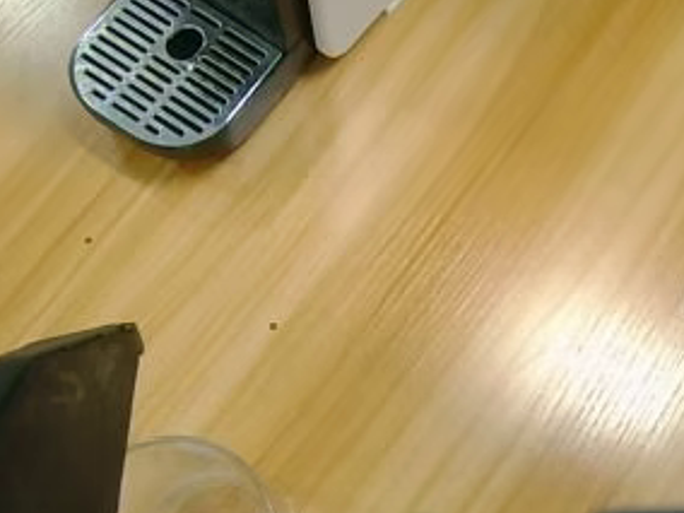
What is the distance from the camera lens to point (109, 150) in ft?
1.219

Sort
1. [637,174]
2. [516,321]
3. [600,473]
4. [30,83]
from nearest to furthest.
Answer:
[600,473], [516,321], [637,174], [30,83]

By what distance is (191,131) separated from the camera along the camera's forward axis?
13.55 inches

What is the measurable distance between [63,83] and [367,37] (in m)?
0.153

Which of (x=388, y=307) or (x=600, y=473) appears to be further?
(x=388, y=307)

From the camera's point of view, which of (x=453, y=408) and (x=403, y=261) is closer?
(x=453, y=408)

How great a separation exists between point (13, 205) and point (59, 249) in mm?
32

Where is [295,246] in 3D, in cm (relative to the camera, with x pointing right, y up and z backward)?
(-2.2, 0.4, -34.8)

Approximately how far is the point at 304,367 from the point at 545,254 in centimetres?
12.7

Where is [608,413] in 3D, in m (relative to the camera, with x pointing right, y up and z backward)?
(0.121, -0.070, -0.310)

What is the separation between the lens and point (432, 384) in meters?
0.320

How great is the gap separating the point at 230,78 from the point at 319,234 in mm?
82

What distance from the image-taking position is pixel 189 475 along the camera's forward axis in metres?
0.308

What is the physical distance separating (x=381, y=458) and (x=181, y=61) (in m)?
0.205

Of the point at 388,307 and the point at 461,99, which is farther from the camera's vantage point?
the point at 461,99

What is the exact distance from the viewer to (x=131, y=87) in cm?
35.4

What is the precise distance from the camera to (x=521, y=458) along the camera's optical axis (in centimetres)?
30.4

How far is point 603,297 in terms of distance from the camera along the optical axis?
331mm

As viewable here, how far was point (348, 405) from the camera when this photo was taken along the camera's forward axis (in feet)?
1.043

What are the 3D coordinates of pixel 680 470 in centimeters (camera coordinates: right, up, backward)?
(15.1, -9.4, -29.8)

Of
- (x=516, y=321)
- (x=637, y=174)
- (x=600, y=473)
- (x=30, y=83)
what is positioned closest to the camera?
(x=600, y=473)

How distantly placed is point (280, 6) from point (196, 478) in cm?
20.7

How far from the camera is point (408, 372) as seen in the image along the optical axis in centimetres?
32.2
